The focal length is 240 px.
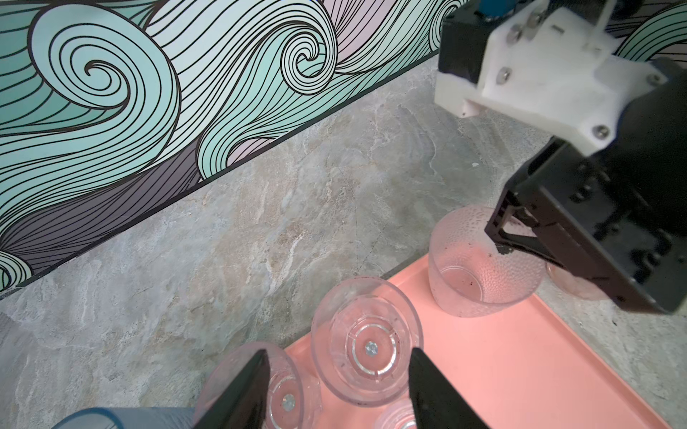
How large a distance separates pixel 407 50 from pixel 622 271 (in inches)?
21.36

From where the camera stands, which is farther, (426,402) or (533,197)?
(533,197)

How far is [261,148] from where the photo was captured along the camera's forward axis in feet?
1.599

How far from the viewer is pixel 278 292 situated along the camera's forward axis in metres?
0.311

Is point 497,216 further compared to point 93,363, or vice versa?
point 93,363

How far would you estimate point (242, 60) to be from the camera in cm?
39.1

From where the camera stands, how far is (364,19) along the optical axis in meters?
0.438

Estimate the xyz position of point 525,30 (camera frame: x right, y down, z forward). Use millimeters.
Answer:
(84, -79, 108)

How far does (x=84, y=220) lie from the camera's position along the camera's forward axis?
423 millimetres

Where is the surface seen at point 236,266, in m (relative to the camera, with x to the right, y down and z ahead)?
(-0.146, 0.065, 0.343)

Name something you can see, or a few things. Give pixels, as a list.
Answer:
- clear goblet (366, 341)

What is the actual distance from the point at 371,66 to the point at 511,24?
17.46 inches

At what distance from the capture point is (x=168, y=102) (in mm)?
378

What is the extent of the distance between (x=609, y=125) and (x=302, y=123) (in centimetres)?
47.0

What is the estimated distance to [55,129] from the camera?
1.100ft

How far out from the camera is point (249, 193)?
41.0 cm

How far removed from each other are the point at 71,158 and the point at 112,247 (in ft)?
0.461

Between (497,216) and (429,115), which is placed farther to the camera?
(429,115)
